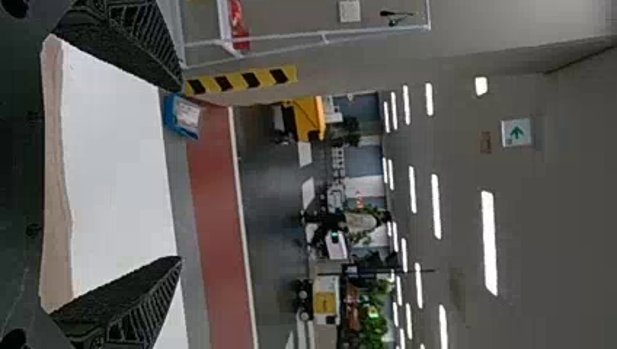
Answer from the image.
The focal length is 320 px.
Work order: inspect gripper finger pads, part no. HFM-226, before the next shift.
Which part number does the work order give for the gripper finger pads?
The work order gives part number HFM-226.

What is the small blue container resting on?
The floor.

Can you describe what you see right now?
The view is turned sideways and shows your two black gripper fingers over a white surface, with a large indoor hall beyond that has a red floor strip, yellow equipment, plants and rows of ceiling lights.

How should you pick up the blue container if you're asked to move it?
Grip it gently by its sides and keep it level so nothing inside spills out.

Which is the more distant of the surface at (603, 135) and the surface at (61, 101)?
The surface at (603, 135)

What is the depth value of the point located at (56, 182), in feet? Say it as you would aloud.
One foot

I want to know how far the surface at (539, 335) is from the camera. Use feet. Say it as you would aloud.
Nine feet

